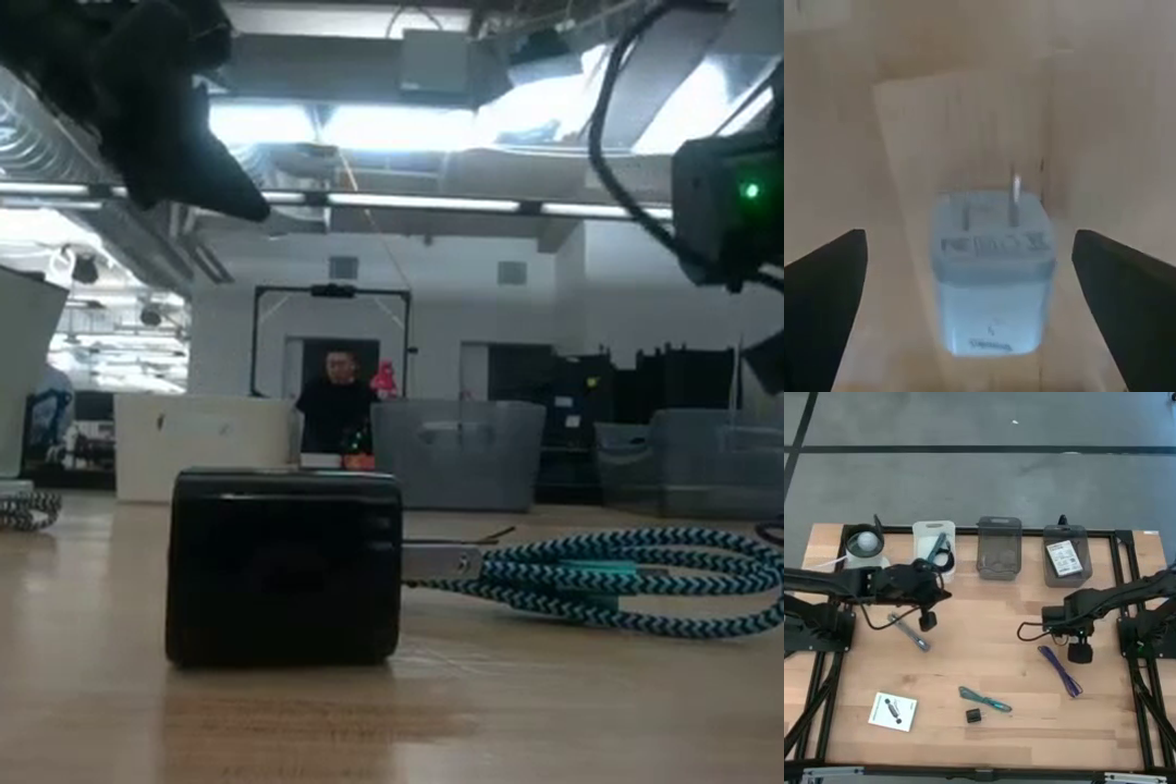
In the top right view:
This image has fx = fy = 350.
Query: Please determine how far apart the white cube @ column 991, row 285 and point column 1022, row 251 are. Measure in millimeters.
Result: 13
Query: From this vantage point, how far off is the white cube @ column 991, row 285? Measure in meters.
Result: 0.100
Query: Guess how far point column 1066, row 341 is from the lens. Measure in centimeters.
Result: 17.8
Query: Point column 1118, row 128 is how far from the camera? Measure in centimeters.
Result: 12.0
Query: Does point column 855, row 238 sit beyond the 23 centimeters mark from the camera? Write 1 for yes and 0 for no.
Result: 0
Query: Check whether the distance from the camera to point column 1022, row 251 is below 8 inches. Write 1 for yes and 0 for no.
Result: 1
